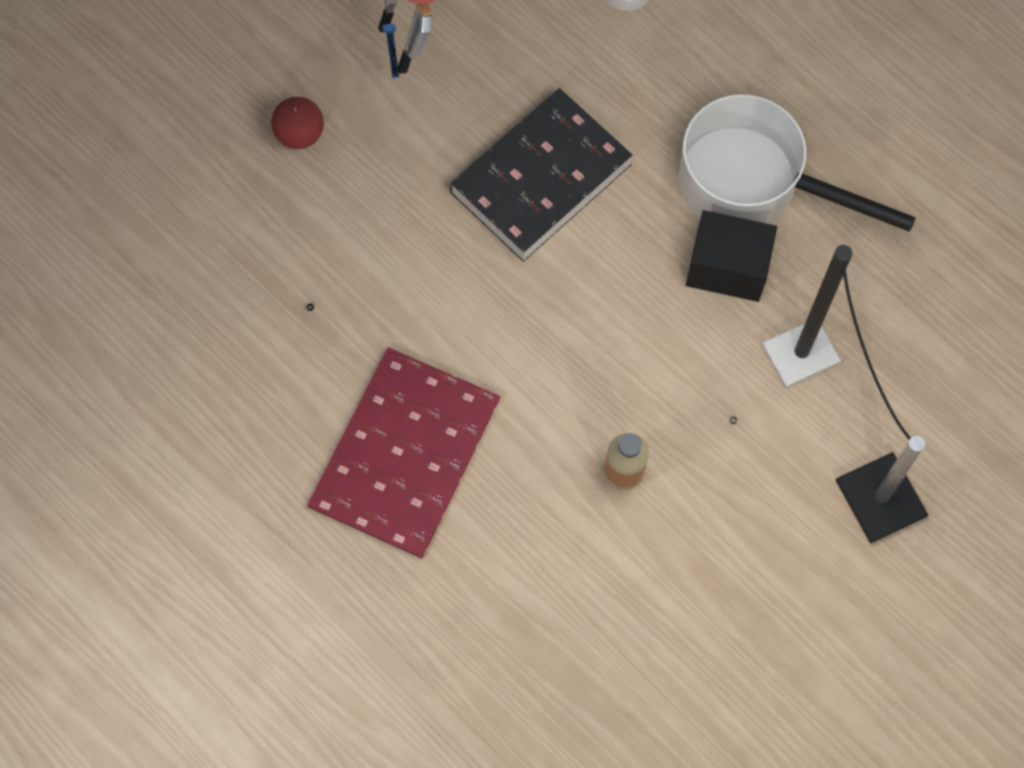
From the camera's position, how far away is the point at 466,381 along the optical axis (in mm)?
2796

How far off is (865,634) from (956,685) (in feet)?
0.438

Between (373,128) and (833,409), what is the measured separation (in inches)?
30.09

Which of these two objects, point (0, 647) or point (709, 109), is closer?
point (0, 647)

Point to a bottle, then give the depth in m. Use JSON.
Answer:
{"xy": [626, 461], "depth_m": 2.669}

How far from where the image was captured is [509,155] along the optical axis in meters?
2.886

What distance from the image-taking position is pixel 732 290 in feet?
9.302

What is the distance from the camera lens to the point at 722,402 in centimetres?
280.3

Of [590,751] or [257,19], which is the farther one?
[257,19]

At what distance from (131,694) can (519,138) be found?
36.75 inches

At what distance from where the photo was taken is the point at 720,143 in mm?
2930

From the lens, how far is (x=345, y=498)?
2738 mm

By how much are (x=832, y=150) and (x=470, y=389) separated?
24.96 inches

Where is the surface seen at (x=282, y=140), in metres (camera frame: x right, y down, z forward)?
(-0.322, -0.342, 2.880)

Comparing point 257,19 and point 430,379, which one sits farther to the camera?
point 257,19

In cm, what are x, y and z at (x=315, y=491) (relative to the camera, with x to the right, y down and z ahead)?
(-26.3, 14.4, 274.1)

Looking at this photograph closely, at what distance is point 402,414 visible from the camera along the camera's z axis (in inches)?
109.41

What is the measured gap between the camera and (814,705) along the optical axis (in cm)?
266.5
